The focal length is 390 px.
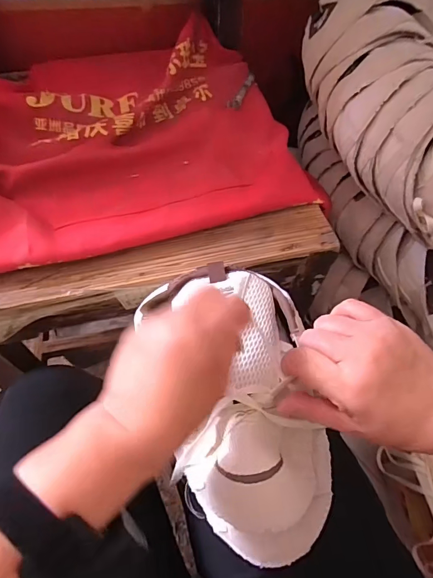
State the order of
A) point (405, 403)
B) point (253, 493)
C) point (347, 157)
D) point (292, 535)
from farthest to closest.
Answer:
point (347, 157) → point (292, 535) → point (253, 493) → point (405, 403)

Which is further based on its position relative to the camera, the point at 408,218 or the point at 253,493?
the point at 408,218

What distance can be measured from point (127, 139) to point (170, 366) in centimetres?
33.2

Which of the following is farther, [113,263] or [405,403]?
[113,263]

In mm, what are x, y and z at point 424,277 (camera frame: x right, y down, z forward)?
(280, -16, 528)

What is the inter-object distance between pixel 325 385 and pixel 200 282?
0.477 ft

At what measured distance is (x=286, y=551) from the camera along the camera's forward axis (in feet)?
1.021

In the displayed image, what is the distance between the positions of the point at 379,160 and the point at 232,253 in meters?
0.216

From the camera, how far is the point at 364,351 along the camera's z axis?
0.269 m

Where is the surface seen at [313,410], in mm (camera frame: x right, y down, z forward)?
(74, 93, 303)

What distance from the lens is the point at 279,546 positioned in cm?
31.3

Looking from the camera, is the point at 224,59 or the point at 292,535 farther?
the point at 224,59

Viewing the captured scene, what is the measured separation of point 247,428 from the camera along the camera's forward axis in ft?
1.019

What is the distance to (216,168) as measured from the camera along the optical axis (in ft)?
1.473

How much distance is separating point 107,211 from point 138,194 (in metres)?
0.040

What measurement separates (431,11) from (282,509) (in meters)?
0.614

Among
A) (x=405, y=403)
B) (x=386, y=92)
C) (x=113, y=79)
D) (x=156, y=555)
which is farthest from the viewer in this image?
(x=113, y=79)

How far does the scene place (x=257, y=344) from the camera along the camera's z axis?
331 mm

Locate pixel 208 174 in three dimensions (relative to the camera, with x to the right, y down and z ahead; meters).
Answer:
(-0.009, -0.129, 0.446)

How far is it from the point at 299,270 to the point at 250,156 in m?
0.143

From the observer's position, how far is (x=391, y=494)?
2.356 feet

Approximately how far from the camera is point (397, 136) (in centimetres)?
43.6

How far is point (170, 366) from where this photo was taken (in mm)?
238
